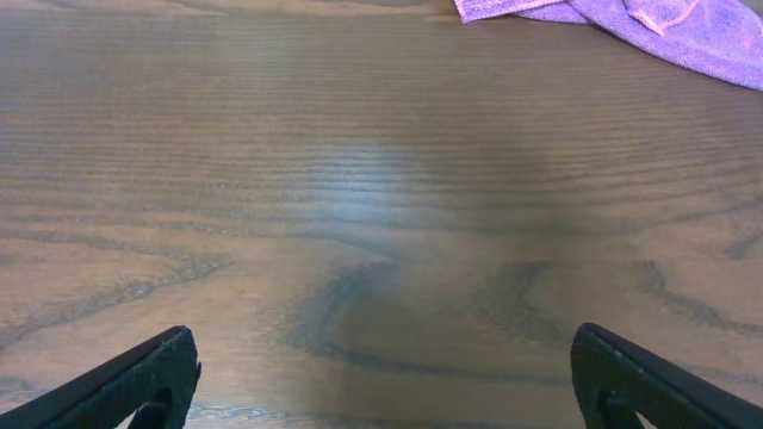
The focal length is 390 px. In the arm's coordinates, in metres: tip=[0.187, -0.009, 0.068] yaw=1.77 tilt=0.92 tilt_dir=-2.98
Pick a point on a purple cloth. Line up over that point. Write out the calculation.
Purple cloth: pixel (703, 33)
Where the gripper would land: (370, 382)
Error right in the picture ~ 0.223 m
Error up in the picture ~ 0.217 m
Picture right, in the arm's axes = (cos(yaw), sin(yaw)) = (cos(1.77), sin(1.77)) = (-0.198, 0.980)
Picture up, in the arm's axes = (-sin(yaw), cos(yaw)) = (-0.980, -0.198)
Move = error right * picture right + error up * picture up = 0.223 * (-0.198, 0.980) + 0.217 * (-0.980, -0.198) = (-0.257, 0.176) m
New position = tip + move = (0.187, -0.009) + (-0.257, 0.176) = (-0.070, 0.167) m
Distance to move = sqrt((-0.257)**2 + 0.176**2) = 0.311 m
Lined up before moving (within 0.02 m)? 0.311 >= 0.02, so no
